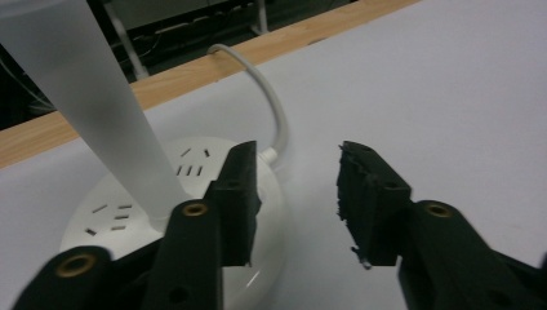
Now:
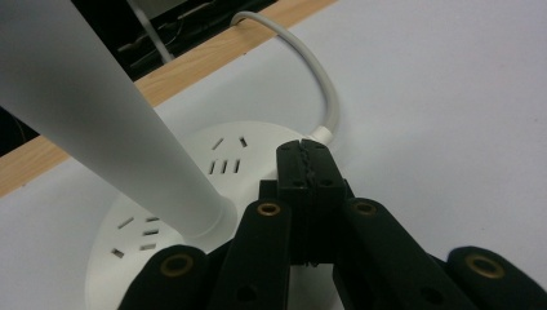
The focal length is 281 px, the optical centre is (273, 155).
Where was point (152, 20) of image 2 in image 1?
[129, 30]
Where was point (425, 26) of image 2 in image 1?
[361, 80]
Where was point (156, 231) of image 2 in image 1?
[127, 216]
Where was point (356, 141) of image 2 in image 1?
[297, 163]
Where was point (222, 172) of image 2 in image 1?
[187, 174]
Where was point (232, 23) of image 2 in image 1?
[209, 52]
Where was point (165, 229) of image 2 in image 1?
[135, 215]
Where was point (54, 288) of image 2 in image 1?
[14, 268]
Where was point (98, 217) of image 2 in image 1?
[66, 208]
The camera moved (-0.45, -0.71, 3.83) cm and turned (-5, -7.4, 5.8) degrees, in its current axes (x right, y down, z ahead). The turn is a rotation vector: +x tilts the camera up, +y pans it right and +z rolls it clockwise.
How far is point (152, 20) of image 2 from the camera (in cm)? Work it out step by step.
Same point in image 1: (129, 30)
Lens distortion: small
Corrected for the turn = (129, 30) rotated by (5, 7.4, -5.8) degrees = (155, 21)
Disparity in x = 155 − 152 = 3 px, too small to triangulate
Depth by eye ≈ 148.2 cm
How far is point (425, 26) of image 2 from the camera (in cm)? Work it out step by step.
Same point in image 1: (361, 80)
Lens distortion: small
Corrected for the turn = (361, 80) rotated by (5, 7.4, -5.8) degrees = (396, 37)
Disparity in x = 396 − 425 = -29 px
Pixels from centre = 396 − 273 = 123 px
Depth = (focal length × move right − pixels from centre × move ahead) / disparity = (281 × (-0.45) − 123 × 3.83) / (-29) = (-126.45 − 471.09) / (-29) = -597.54 / (-29) = 20.6 cm
